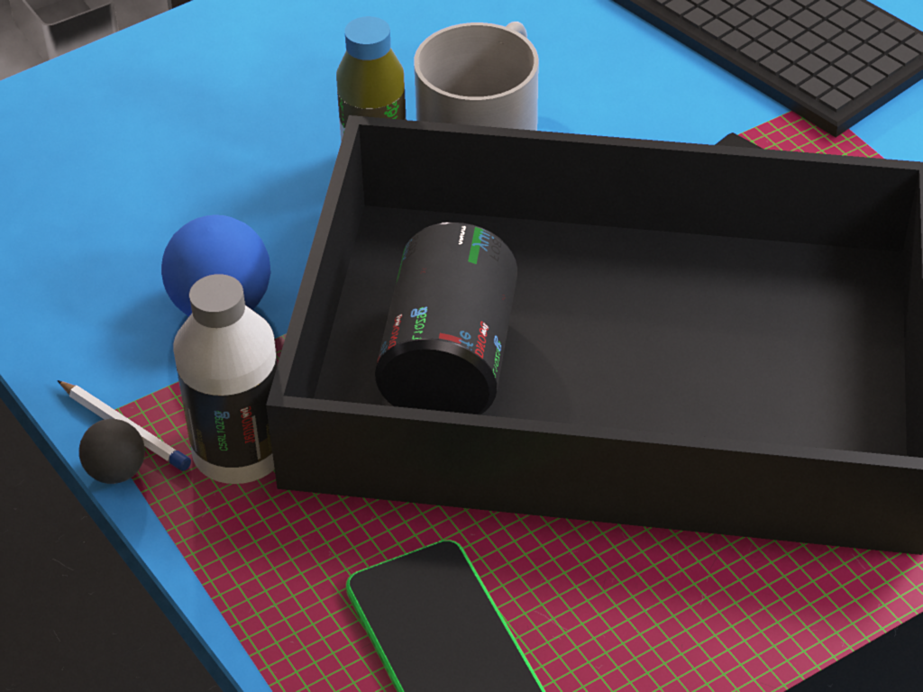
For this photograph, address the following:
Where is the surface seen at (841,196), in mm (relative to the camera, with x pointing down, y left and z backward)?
(-97, -247, -1262)

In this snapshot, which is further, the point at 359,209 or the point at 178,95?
the point at 178,95

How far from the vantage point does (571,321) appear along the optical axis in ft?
4.096

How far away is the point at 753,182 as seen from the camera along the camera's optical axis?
126.4 centimetres

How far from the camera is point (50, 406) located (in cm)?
120.8

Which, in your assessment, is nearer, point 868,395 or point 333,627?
point 333,627

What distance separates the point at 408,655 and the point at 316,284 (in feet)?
0.803

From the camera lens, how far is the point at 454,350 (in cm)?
113.6

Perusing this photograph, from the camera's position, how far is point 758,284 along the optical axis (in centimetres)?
126.9

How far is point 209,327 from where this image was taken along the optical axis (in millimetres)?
1086

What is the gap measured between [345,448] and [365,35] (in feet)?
0.993

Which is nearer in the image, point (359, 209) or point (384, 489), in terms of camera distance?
point (384, 489)

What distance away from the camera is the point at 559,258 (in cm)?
128.9

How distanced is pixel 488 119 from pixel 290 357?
0.834 feet

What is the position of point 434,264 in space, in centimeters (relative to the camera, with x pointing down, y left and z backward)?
(-5.0, 1.6, -118.2)

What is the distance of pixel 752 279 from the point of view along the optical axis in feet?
4.174

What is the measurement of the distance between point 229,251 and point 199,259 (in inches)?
0.75
